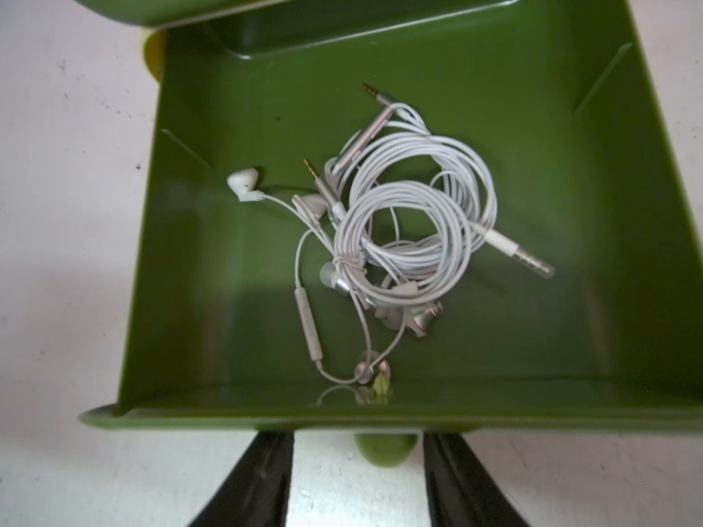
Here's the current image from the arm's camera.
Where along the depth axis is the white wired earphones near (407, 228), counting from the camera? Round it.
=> The depth is 14 cm.
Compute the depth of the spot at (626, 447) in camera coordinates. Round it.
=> Close to 12 cm.
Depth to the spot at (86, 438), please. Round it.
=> Approximately 17 cm.
